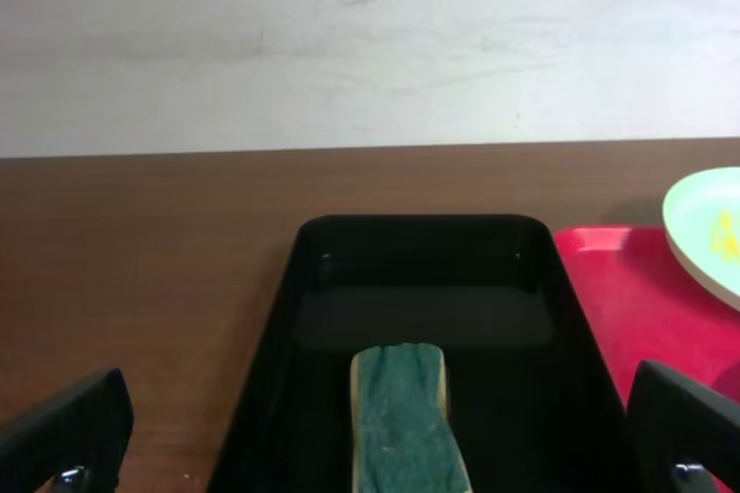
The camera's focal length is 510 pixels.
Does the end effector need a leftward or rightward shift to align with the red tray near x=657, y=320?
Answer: The red tray near x=657, y=320? right.
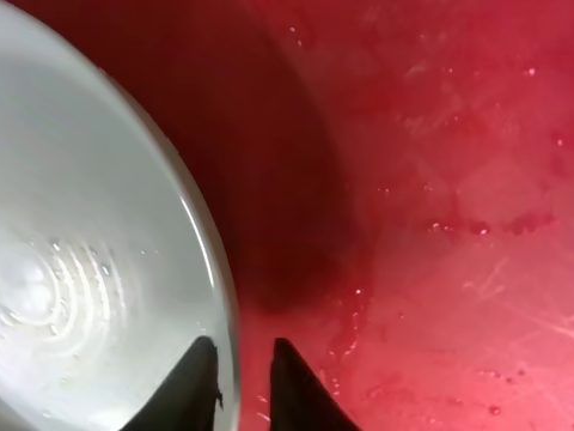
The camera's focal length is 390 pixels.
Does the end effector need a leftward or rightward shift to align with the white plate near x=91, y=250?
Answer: The white plate near x=91, y=250? left.
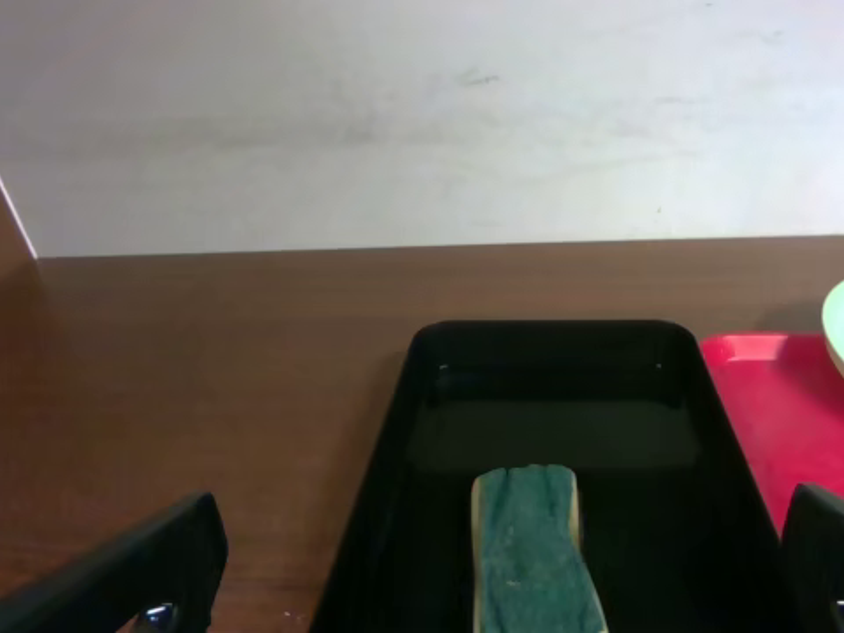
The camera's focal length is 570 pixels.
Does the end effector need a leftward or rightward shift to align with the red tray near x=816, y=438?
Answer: The red tray near x=816, y=438? right.
